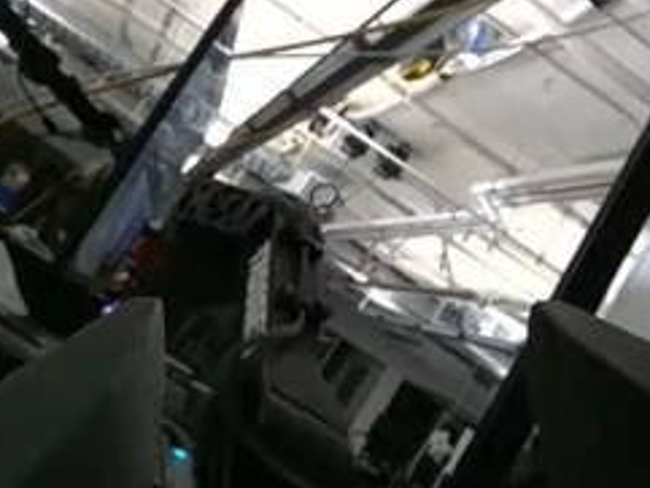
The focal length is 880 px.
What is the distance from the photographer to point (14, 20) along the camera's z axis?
121.8 cm

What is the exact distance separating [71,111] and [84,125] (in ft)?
0.104

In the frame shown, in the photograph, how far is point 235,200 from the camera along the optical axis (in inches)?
23.91

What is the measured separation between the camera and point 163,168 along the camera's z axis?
1.441m

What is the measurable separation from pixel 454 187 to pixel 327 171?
83.8 centimetres

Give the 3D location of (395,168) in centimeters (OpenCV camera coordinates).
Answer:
(44.2, -49.6, 569.2)

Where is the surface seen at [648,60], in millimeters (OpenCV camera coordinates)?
(1422, -814, 3899)

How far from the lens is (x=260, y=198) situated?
1.943 feet

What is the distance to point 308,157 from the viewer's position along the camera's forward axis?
585.5 cm

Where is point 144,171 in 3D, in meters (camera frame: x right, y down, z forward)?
(-0.285, -0.115, 1.351)

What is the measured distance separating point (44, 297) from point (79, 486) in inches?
52.18

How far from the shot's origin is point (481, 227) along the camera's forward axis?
18.193 feet

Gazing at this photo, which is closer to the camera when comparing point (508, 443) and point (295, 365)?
point (295, 365)

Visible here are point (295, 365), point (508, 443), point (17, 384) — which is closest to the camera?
point (17, 384)

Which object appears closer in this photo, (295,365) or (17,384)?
(17,384)

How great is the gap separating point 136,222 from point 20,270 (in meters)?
0.208

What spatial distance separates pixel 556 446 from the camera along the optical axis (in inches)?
3.96

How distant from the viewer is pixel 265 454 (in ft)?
1.339

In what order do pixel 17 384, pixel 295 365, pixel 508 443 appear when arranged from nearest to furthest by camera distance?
pixel 17 384
pixel 295 365
pixel 508 443

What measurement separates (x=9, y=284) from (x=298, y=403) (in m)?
0.993

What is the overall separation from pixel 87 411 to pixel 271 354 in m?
0.386

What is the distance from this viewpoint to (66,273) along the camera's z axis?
133.8 cm
